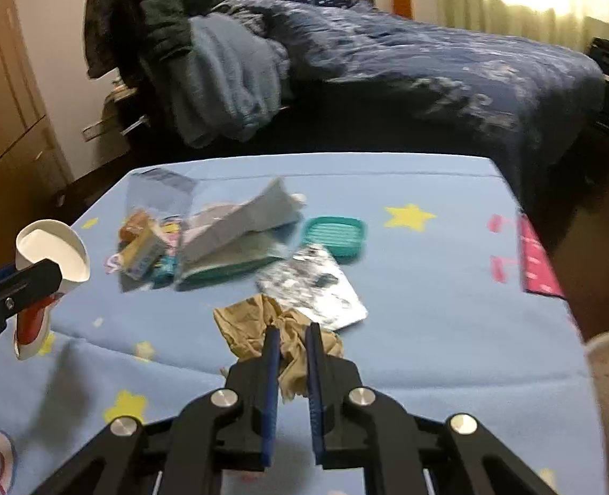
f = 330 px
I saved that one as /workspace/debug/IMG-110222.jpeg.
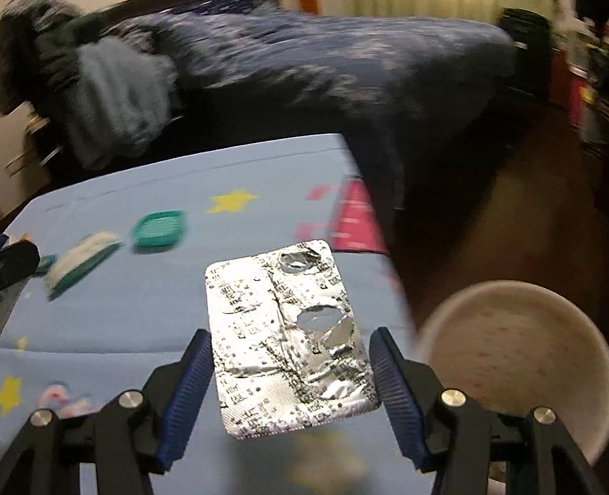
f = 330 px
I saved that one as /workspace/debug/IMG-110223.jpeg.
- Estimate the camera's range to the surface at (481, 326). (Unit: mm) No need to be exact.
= 333
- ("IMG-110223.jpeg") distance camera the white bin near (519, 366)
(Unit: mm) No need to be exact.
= 340
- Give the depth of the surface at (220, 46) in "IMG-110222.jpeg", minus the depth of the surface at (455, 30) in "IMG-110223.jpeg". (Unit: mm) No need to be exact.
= -168
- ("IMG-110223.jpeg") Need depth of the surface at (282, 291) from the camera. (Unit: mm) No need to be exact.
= 132
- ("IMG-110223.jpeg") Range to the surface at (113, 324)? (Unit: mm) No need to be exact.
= 219
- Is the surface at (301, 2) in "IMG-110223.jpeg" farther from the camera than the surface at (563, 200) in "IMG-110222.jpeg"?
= yes
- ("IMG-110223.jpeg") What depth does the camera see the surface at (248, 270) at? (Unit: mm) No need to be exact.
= 139
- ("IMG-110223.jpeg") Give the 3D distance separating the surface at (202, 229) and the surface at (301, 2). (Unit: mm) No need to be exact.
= 3316
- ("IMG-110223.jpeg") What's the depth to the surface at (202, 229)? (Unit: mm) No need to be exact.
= 298
